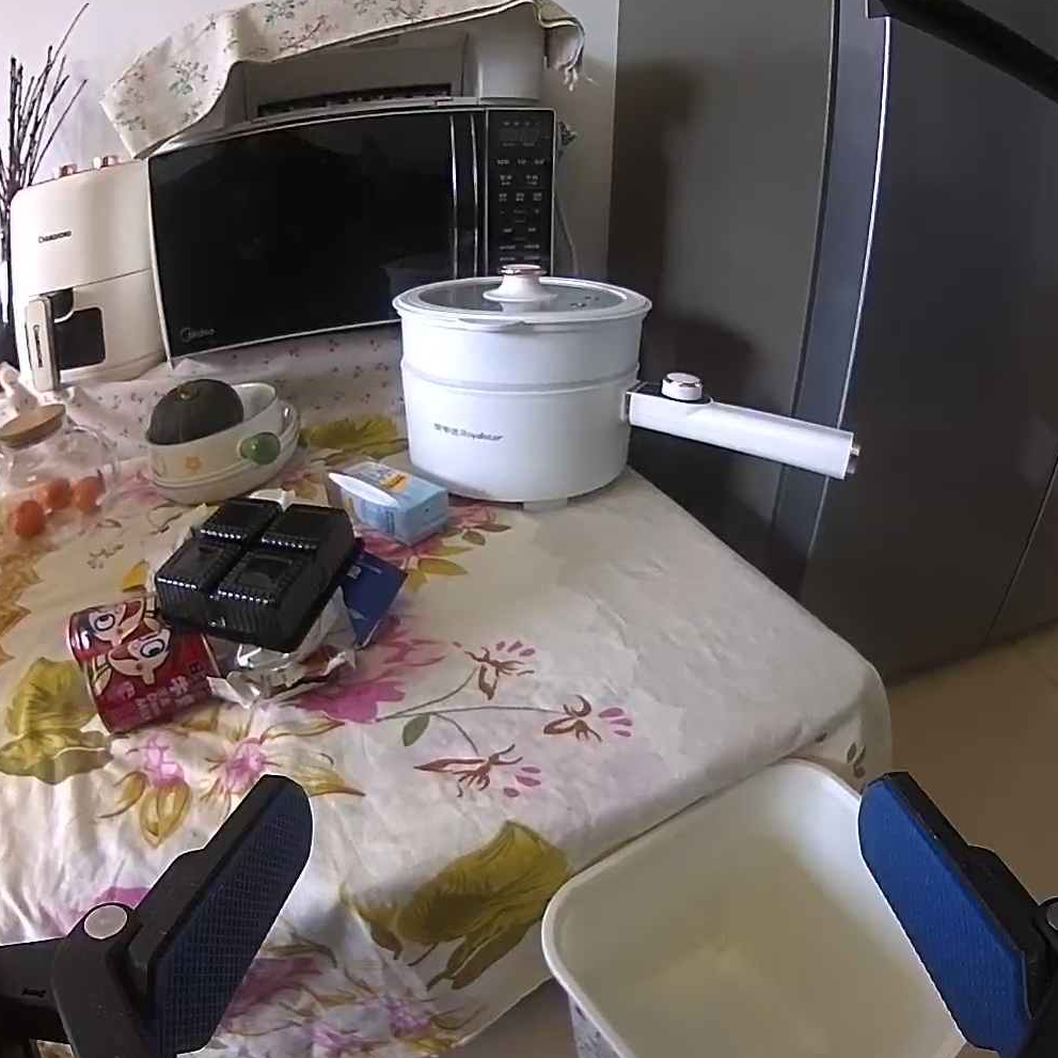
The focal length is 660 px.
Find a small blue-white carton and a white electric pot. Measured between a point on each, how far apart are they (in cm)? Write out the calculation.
Small blue-white carton: at (390, 501), depth ≈ 51.2 cm
White electric pot: at (521, 397), depth ≈ 50.8 cm
Difference across the image ≈ 13.4 cm
Depth difference = 51.2 - 50.8 = 0.4 cm
Total distance = √(difference across the image² + depth difference²) = √(13.4² + 0.4²) = 13.4 cm
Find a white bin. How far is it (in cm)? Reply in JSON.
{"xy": [756, 974], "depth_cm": 50.0}
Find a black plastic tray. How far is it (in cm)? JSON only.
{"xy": [256, 573], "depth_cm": 35.0}
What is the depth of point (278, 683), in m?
0.357
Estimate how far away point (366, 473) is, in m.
0.551
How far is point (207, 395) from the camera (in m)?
0.548
